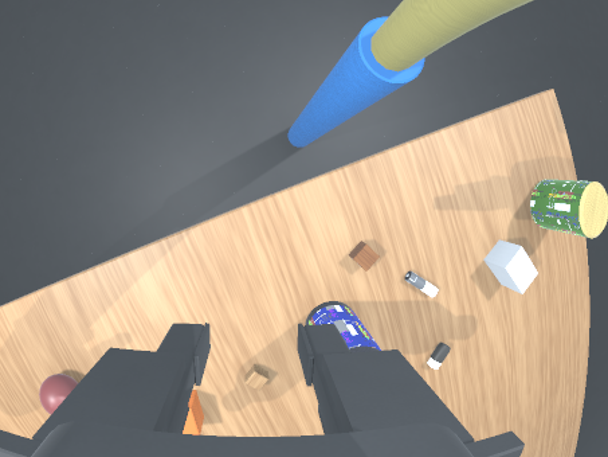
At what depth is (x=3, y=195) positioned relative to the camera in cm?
116.8

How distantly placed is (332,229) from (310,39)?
1.111m

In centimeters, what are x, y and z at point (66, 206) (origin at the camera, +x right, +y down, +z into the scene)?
(-95.3, -8.7, 122.3)

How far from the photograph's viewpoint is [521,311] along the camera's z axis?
0.498 meters

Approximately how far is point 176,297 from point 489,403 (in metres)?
0.538

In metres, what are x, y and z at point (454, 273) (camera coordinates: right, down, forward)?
(0.210, 0.062, 0.469)

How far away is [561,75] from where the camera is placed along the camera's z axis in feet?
4.762

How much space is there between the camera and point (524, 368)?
51.9cm

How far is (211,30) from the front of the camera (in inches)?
47.74

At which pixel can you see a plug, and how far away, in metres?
[438, 355], 0.466 metres

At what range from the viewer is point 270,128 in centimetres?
129.9

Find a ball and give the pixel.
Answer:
[55, 391]

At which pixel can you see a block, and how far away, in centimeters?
(364, 256), 42.1 centimeters

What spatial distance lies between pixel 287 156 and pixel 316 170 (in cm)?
11.8

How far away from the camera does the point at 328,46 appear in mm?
1284

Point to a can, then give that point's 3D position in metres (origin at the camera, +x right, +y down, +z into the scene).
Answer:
(571,207), at (0.354, -0.024, 0.385)

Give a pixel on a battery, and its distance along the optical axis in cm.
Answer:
(420,284), 44.7 cm

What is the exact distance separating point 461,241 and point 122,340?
1.559 feet

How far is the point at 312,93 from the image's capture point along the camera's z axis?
130.1cm
